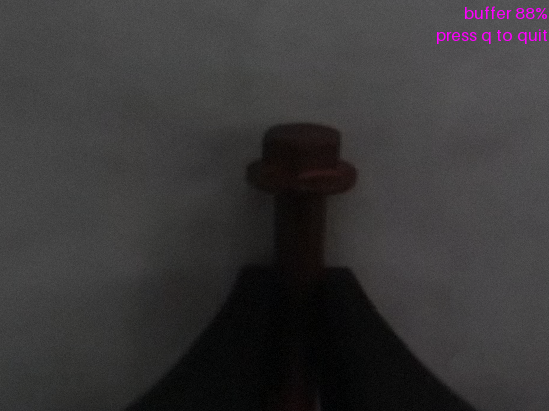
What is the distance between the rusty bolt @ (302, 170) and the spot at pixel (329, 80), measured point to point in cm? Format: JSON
{"result_cm": 2.3}
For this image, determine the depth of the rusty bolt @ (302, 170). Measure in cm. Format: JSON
{"result_cm": 10.1}
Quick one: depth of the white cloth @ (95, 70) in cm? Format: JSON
{"result_cm": 10.8}
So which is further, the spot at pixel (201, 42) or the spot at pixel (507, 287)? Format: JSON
{"result": "spot at pixel (507, 287)"}
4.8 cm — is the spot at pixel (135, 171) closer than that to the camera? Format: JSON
{"result": false}
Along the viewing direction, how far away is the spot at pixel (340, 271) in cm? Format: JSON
{"result_cm": 11.5}
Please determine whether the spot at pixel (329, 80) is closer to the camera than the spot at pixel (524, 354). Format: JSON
{"result": true}
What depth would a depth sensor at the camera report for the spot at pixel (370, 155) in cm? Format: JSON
{"result_cm": 11.9}
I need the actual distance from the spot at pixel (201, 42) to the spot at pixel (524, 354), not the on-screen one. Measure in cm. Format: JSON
{"result_cm": 10.3}
